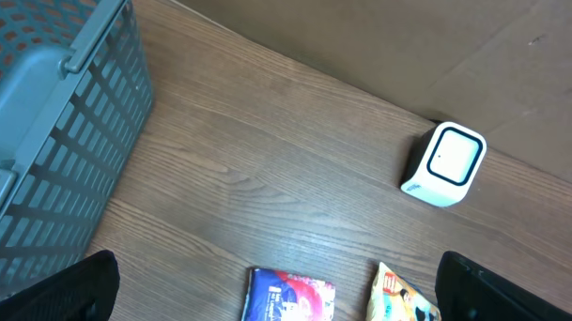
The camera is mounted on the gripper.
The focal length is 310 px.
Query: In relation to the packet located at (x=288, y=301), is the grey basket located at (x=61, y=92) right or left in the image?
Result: Left
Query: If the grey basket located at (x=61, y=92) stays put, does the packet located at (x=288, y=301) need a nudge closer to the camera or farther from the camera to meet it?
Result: Closer
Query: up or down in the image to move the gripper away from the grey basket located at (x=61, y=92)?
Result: Down
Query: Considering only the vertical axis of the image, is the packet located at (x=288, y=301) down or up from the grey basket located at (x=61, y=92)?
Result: Down
